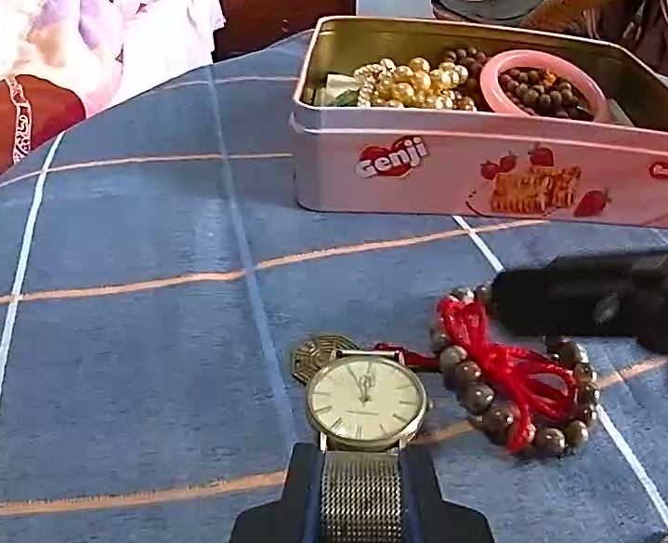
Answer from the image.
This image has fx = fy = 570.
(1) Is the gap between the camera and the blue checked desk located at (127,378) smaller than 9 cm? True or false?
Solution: false
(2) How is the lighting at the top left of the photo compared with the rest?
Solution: The top left is very bright and looks washed out compared with the rest.
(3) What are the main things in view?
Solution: A watch, a beaded bracelet, a tin of jewellery, a checked cloth and black gripper parts.
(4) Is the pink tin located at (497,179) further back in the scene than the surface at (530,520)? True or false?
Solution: true
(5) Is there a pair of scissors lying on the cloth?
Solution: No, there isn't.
